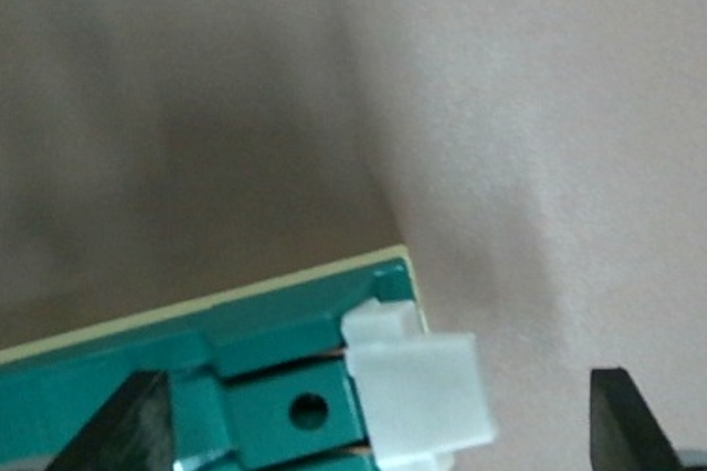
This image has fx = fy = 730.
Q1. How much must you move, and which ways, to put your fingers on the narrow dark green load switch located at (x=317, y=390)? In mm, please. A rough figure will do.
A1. 14 mm to the left, 2 mm up and 2 mm back

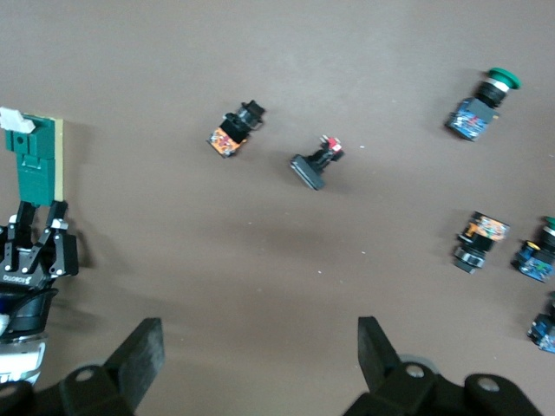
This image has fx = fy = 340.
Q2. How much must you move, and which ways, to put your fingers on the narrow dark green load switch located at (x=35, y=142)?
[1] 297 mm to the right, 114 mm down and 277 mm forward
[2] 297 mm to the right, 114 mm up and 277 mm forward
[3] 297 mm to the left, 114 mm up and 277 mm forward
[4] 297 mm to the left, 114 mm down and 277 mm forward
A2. 3

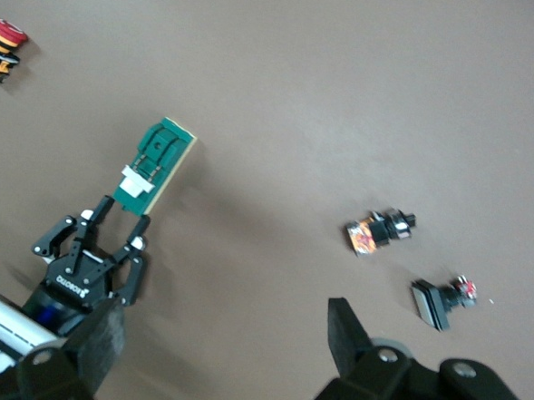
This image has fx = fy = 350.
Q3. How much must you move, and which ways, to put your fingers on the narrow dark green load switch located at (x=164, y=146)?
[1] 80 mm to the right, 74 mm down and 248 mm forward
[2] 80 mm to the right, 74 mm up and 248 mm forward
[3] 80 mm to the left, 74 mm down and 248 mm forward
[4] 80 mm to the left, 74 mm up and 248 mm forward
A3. 4

